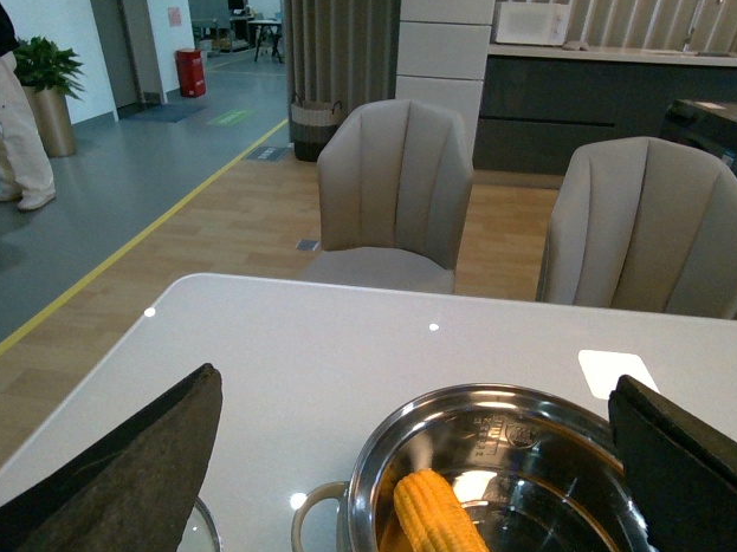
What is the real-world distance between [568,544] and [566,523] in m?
0.016

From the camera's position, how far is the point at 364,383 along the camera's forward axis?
61.4 centimetres

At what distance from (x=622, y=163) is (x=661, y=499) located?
3.913 feet

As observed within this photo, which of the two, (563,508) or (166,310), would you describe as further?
(166,310)

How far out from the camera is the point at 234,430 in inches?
21.26

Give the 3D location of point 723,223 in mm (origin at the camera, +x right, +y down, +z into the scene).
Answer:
(787, -115, 1036)

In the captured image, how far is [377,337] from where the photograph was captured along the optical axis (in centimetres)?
70.0

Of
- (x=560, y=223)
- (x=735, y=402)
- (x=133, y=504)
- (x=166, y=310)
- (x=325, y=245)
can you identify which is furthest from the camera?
(x=325, y=245)

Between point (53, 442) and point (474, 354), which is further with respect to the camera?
point (474, 354)

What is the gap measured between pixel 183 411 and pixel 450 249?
1.403 metres

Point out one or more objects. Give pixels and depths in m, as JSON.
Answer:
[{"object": "corn", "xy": [441, 520], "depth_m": 0.339}, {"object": "pot", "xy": [383, 468], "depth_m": 0.340}]

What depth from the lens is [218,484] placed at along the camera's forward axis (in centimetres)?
47.7

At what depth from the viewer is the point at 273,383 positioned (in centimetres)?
61.2

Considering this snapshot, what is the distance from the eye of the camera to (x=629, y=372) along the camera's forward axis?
639mm

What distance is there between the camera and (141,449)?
0.072 meters

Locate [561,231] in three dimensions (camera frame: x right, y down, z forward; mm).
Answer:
(450, -105, 1100)

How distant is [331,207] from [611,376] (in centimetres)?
104.2

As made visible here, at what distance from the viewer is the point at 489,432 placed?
0.386 meters
